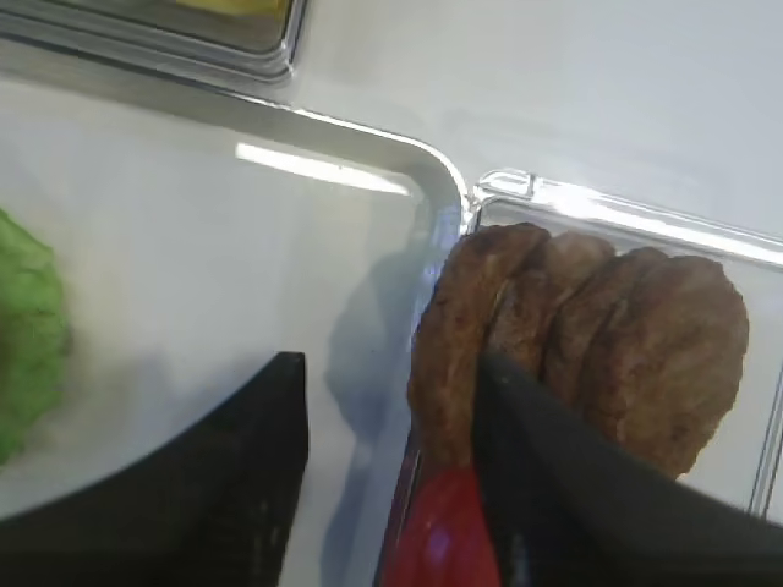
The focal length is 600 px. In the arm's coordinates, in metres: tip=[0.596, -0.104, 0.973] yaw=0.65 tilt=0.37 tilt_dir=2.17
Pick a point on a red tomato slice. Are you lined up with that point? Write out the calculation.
Red tomato slice: at (444, 549)
Where the gripper would land: (384, 330)
Error right in the picture ≈ 0.020 m
Error up in the picture ≈ -0.068 m
Picture right, in the arm's axes = (cos(yaw), sin(yaw)) = (cos(0.65), sin(0.65)) = (0.796, 0.605)
Picture up, in the arm's axes = (-sin(yaw), cos(yaw)) = (-0.605, 0.796)
Move = error right × picture right + error up × picture up = 0.020 × (0.796, 0.605) + (-0.068) × (-0.605, 0.796) = (0.057, -0.042) m
Goal = tip + move = (0.596, -0.104) + (0.057, -0.042) = (0.653, -0.146) m
Length of the move = √(0.057² + (-0.042)²) = 0.071 m
Lined up (within 0.02 m)? 0.071 ≥ 0.02, so no
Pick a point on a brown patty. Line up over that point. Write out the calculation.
Brown patty: at (662, 372)
Where the gripper would land: (384, 330)
Error right in the picture ≈ 0.101 m
Error up in the picture ≈ -0.010 m
Picture right, in the arm's axes = (cos(yaw), sin(yaw)) = (cos(0.65), sin(0.65)) = (0.796, 0.605)
Picture up, in the arm's axes = (-sin(yaw), cos(yaw)) = (-0.605, 0.796)
Move = error right × picture right + error up × picture up = 0.101 × (0.796, 0.605) + (-0.010) × (-0.605, 0.796) = (0.086, 0.053) m
Goal = tip + move = (0.596, -0.104) + (0.086, 0.053) = (0.682, -0.051) m
Length of the move = √(0.086² + 0.053²) = 0.101 m
Lined up already (within 0.02 m)? 0.101 ≥ 0.02, so no
